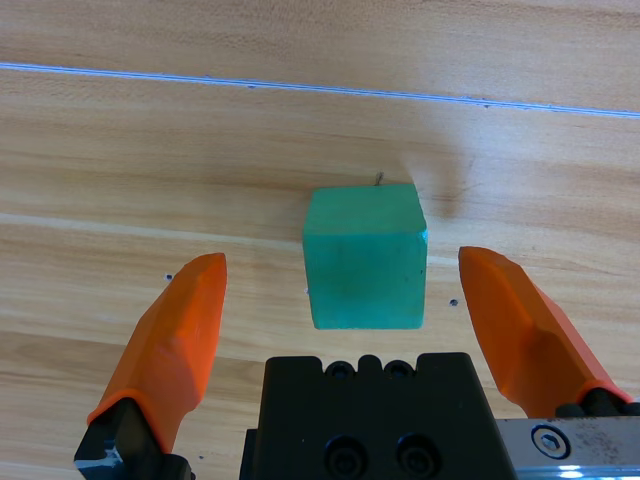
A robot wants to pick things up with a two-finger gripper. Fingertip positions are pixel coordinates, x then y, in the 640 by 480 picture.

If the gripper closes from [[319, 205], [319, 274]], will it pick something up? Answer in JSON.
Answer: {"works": false, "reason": "too_narrow"}

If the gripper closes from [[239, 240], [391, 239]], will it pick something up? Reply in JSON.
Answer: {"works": false, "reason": "finger_hits_object"}

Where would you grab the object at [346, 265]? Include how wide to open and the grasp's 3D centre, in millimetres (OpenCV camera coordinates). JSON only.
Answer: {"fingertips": [[289, 243], [445, 238]], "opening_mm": 62, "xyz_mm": [19, -1, 159]}

